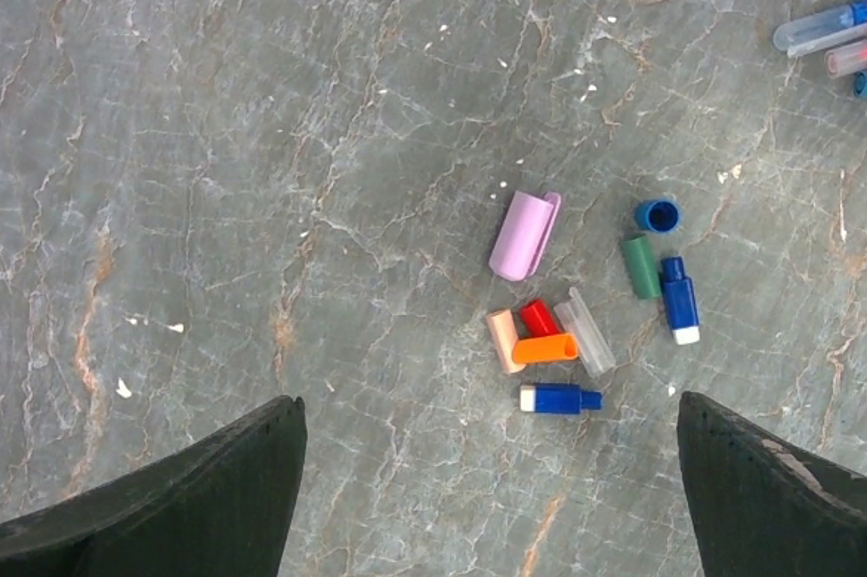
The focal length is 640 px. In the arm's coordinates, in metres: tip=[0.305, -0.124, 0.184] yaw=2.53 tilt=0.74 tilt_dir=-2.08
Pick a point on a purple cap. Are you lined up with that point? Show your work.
Purple cap: pixel (531, 212)
Where the gripper would land if lowered vertically: (522, 313)
Gap right in the image ≈ 0.004 m
Gap up in the image ≈ 0.048 m
Image right, in the arm's axes = (cos(yaw), sin(yaw)) = (cos(2.53), sin(2.53)) = (-0.819, 0.574)
Image up, in the arm's axes = (-sin(yaw), cos(yaw)) = (-0.574, -0.819)
Move = gap right * image right + gap up * image up = 0.004 * (-0.819, 0.574) + 0.048 * (-0.574, -0.819) = (-0.031, -0.037) m
Target = tip + move = (0.305, -0.124) + (-0.031, -0.037) = (0.274, -0.161) m
Length of the move = sqrt((-0.031)^2 + (-0.037)^2) = 0.048 m
Lined up (within 0.02 m)? 0.048 >= 0.02, so no
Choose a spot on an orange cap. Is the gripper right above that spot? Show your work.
Orange cap: pixel (540, 349)
Where the gripper would land if lowered vertically: (522, 313)
Gap right in the image ≈ 0.009 m
Gap up in the image ≈ -0.016 m
Image right, in the arm's axes = (cos(yaw), sin(yaw)) = (cos(2.53), sin(2.53)) = (-0.819, 0.574)
Image up, in the arm's axes = (-sin(yaw), cos(yaw)) = (-0.574, -0.819)
Move = gap right * image right + gap up * image up = 0.009 * (-0.819, 0.574) + (-0.016) * (-0.574, -0.819) = (0.002, 0.018) m
Target = tip + move = (0.305, -0.124) + (0.002, 0.018) = (0.307, -0.106) m
Length of the move = sqrt(0.002^2 + 0.018^2) = 0.018 m
Lined up (within 0.02 m)? 0.018 < 0.02, so yes
